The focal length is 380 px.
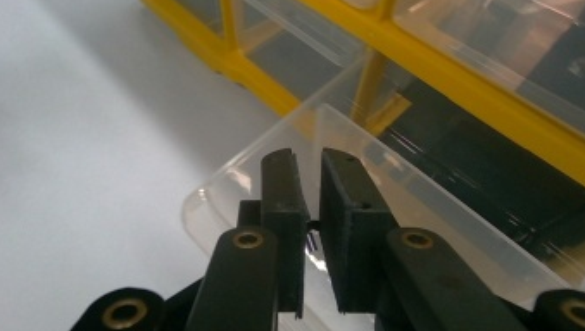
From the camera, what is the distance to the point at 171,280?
0.22 metres

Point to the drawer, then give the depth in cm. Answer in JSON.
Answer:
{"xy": [427, 193], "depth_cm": 15.4}

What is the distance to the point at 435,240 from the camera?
0.07 metres

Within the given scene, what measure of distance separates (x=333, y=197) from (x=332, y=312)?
5.81 inches

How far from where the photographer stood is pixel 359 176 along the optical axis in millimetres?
92

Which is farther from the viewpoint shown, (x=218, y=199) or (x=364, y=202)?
(x=218, y=199)

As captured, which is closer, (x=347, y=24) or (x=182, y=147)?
(x=347, y=24)

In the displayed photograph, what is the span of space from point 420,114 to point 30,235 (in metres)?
0.27

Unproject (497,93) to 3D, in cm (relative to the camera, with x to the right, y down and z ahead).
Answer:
(7.9, -2.8, 14.8)

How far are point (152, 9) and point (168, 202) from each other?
7.52 inches

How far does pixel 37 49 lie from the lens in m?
0.32

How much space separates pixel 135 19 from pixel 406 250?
356 millimetres

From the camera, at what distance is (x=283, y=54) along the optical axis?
0.25m

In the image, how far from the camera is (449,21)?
0.490 ft

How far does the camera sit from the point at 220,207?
141 mm

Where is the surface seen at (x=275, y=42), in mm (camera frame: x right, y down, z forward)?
(-12, -81, 247)

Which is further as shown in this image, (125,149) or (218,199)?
(125,149)

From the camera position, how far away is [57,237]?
230 mm
